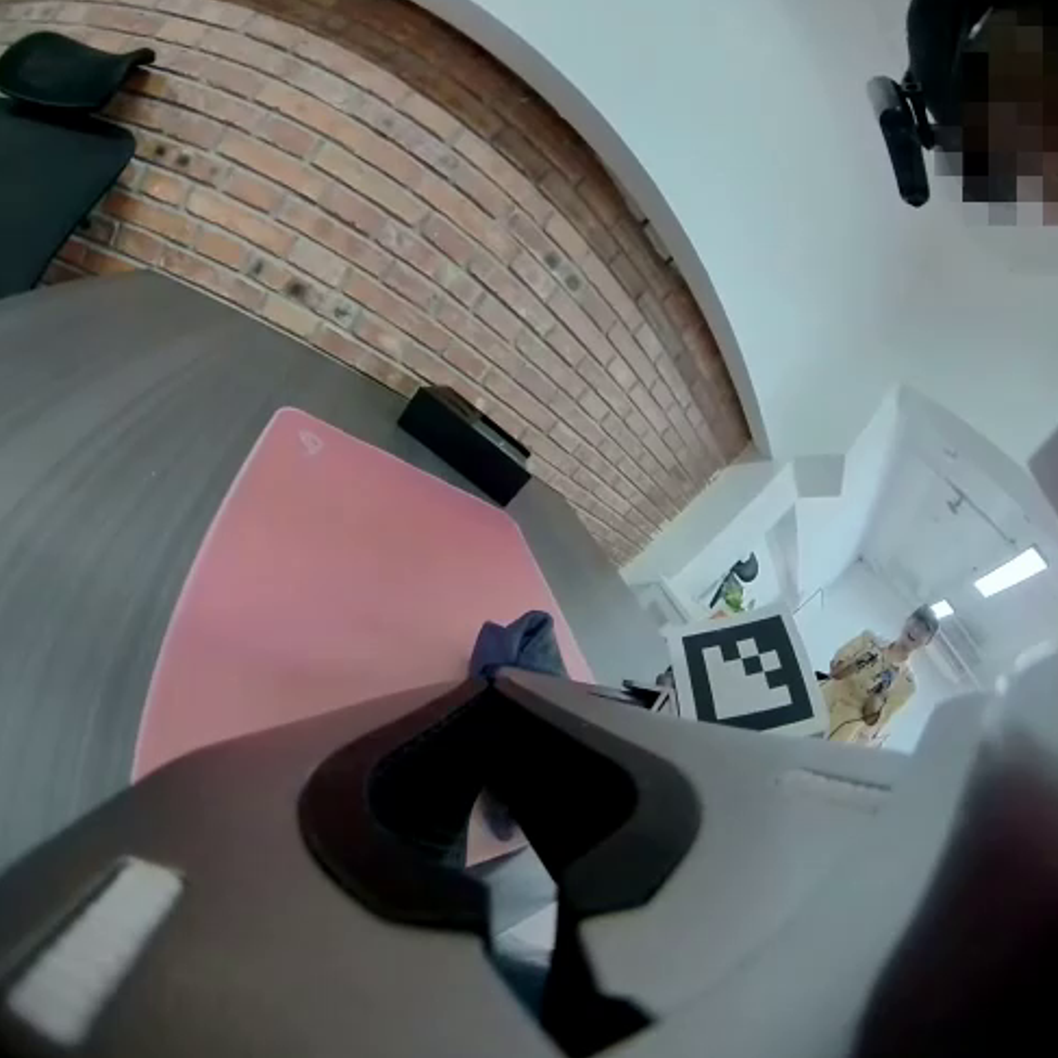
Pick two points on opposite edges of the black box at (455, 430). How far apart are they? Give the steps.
Real size ≈ 24.2 cm
Edge pixels: (414, 398), (522, 483)
Size in pixels = √((522 − 414)² + (483 − 398)²) = 137 px
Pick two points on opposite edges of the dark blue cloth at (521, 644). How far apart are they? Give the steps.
Real size ≈ 6.0 cm
Edge pixels: (473, 646), (556, 643)
Size in pixels = √((556 − 473)² + (646 − 643)²) = 83 px
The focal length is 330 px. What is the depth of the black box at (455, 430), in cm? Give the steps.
Depth = focal length × real size ÷ size in pixels = 330 × 24.2 ÷ 137 = 58.3 cm
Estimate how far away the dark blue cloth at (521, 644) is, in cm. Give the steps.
Depth = focal length × real size ÷ size in pixels = 330 × 6.0 ÷ 83 = 23.9 cm
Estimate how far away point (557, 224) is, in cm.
53.6
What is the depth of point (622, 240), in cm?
57.9
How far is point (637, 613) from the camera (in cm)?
68.1
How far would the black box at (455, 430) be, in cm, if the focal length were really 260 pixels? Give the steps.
Depth = focal length × real size ÷ size in pixels = 260 × 24.2 ÷ 137 = 45.9 cm
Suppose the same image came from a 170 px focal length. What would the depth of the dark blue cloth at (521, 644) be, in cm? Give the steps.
Depth = focal length × real size ÷ size in pixels = 170 × 6.0 ÷ 83 = 12.3 cm
